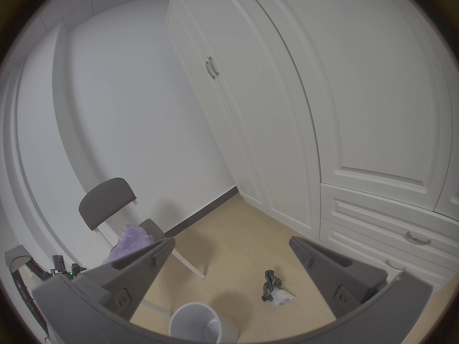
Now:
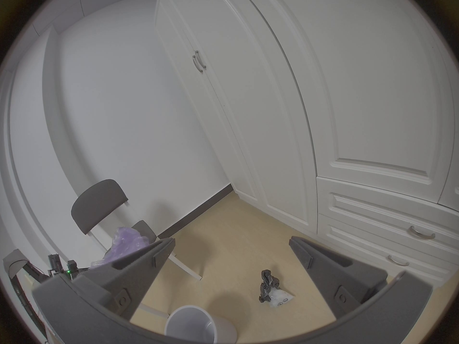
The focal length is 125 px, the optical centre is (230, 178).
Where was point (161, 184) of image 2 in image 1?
[169, 184]
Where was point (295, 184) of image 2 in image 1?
[300, 189]
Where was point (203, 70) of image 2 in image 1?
[216, 76]
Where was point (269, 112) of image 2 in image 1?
[279, 120]
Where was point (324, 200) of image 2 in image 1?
[327, 205]
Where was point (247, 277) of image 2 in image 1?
[250, 277]
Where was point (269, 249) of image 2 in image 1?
[272, 250]
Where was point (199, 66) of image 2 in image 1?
[212, 72]
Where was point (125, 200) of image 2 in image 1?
[134, 198]
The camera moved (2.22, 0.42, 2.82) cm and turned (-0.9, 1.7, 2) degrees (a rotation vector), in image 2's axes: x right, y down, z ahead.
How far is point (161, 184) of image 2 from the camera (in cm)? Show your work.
In image 1: (169, 184)
Lens distortion: too large to triangulate
Depth by eye ≈ 103.7 cm
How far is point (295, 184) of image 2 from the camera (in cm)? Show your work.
In image 1: (300, 189)
Lens distortion: too large to triangulate
Depth by eye ≈ 48.1 cm
